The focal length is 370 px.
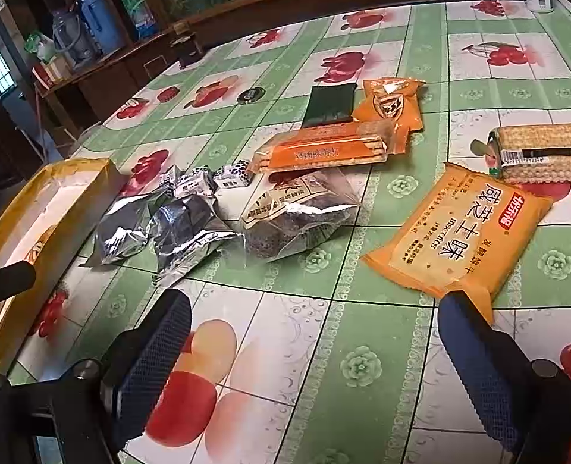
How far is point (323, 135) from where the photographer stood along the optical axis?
277 mm

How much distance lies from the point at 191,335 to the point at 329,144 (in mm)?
167

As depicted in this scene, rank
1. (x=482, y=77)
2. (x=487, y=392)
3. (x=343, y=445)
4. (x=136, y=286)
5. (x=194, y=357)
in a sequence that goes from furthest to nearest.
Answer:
(x=482, y=77) > (x=136, y=286) > (x=194, y=357) > (x=343, y=445) > (x=487, y=392)

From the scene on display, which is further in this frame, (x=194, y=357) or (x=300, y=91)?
(x=300, y=91)

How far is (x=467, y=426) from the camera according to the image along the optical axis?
138mm

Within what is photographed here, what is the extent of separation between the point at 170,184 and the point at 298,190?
17.2cm

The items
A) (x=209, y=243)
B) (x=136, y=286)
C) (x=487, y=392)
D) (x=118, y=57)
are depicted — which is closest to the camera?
(x=487, y=392)

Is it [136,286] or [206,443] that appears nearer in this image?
[206,443]

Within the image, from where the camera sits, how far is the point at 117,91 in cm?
155.3

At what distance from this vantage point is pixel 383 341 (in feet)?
0.607

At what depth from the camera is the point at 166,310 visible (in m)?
0.102

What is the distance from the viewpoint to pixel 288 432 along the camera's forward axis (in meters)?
0.169

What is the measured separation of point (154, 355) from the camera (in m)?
0.090

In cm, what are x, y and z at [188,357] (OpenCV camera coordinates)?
(-6.3, 8.1, 22.1)

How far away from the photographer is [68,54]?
1450 mm

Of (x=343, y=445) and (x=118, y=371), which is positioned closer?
(x=118, y=371)

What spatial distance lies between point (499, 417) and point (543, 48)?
1.428ft

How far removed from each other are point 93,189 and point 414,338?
35.3 cm

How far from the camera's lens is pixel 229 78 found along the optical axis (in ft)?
1.746

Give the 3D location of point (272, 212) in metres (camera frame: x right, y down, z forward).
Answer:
(-0.008, -0.012, 0.227)

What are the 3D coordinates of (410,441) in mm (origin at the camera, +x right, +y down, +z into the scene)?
(56, 100, 144)

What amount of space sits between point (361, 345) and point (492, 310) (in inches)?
2.89

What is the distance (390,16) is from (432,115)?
1.042ft
